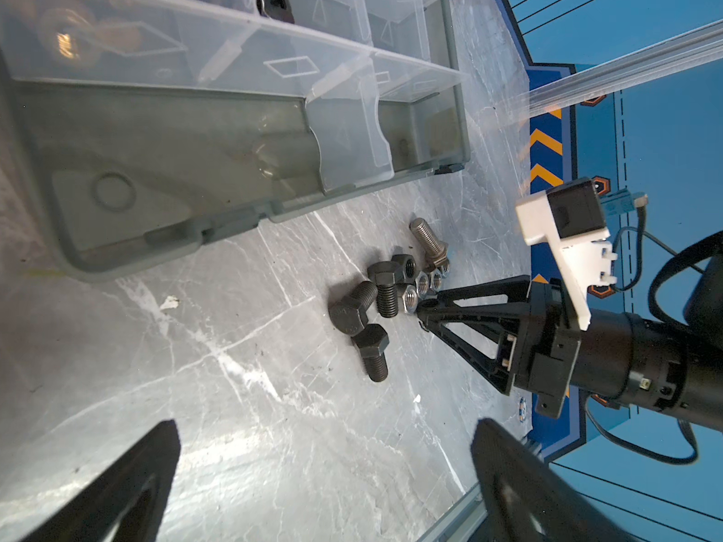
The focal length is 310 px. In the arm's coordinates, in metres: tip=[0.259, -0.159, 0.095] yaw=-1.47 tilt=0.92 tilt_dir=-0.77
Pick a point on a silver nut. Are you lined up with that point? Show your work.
Silver nut: pixel (409, 291)
Where the gripper would land if lowered vertically: (203, 381)
Offset right in the picture ≈ 0.180 m
Offset up in the picture ≈ 0.039 m
Picture right, in the arm's axes = (cos(yaw), sin(yaw)) = (cos(-1.47), sin(-1.47)) = (0.101, -0.995)
Picture up, in the arm's axes = (-sin(yaw), cos(yaw)) = (0.995, 0.101)
Move = offset right * picture right + offset up * picture up = 0.180 * (0.101, -0.995) + 0.039 * (0.995, 0.101) = (0.057, -0.175) m
Goal = tip + move = (0.259, -0.159) + (0.057, -0.175) = (0.316, -0.334) m
Distance to move = sqrt(0.057^2 + (-0.175)^2) = 0.184 m
Lined up (within 0.02 m)? 0.184 >= 0.02, so no
